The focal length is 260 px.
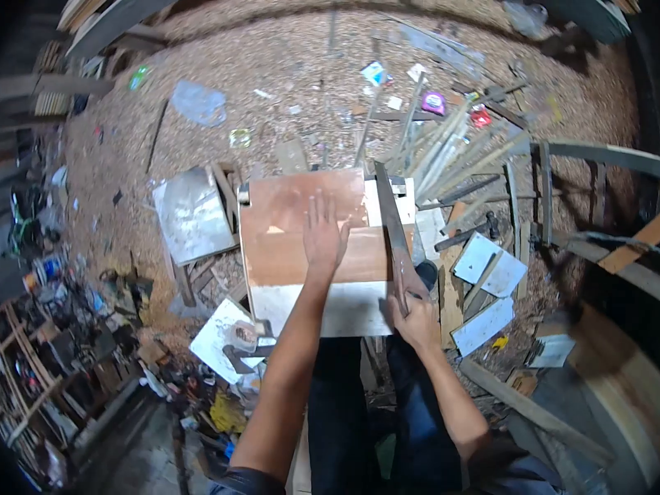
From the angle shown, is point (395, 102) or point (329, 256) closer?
point (329, 256)

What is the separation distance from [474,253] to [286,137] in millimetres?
819

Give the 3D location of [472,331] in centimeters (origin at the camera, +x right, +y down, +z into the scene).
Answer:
(60.9, 36.2, 93.1)

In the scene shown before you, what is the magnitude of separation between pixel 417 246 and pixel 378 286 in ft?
1.285

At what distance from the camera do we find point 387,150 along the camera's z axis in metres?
0.839

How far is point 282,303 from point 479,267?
732 millimetres

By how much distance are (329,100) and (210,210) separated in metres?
0.565

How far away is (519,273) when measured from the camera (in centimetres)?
87.8

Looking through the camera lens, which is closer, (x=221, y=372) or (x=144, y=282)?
(x=221, y=372)

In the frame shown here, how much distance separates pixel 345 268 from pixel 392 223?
0.527ft

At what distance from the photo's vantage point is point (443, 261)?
910 mm

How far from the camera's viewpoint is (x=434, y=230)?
0.875 m

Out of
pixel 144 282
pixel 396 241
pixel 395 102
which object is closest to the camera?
pixel 396 241

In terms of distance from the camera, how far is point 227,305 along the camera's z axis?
0.737m

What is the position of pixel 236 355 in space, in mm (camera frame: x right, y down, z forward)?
(-320, 362, 765)

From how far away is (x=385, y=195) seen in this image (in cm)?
52.7

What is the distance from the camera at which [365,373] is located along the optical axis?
3.689 ft

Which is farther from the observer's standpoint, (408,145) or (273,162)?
(273,162)

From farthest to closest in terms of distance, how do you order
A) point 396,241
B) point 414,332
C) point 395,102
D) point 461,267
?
point 461,267
point 395,102
point 396,241
point 414,332

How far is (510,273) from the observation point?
876mm

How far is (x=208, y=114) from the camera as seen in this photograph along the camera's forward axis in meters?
0.867

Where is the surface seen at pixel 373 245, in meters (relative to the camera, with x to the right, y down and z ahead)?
(0.097, -0.003, 0.562)

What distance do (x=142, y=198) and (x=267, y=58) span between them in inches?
37.49
